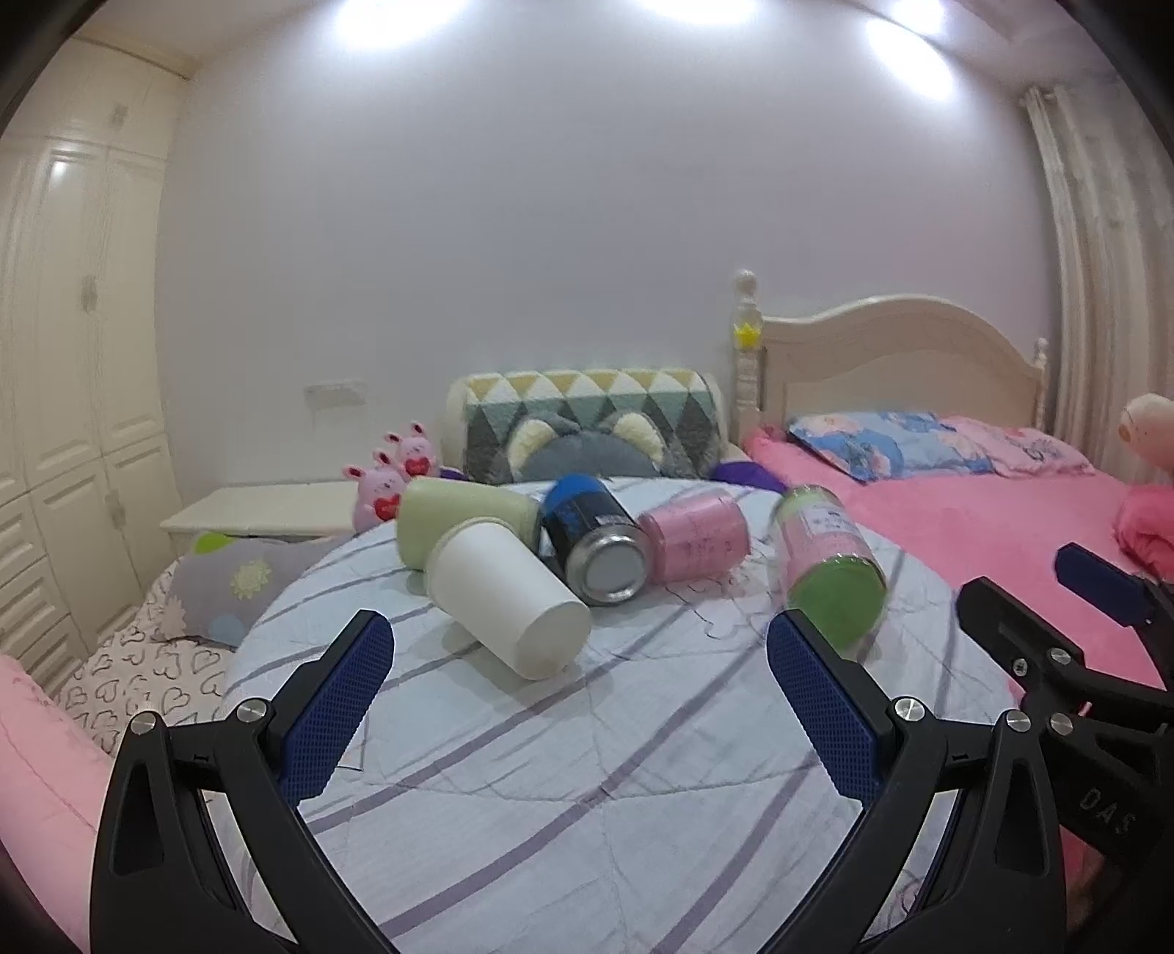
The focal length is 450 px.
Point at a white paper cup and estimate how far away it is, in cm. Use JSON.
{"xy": [483, 574], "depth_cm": 24.3}
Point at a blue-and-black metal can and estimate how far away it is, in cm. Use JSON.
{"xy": [601, 548], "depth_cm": 29.0}
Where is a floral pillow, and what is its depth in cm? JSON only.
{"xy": [870, 445], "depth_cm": 100.2}
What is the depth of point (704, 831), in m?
0.135
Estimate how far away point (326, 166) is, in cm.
104.7
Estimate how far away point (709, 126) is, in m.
1.029
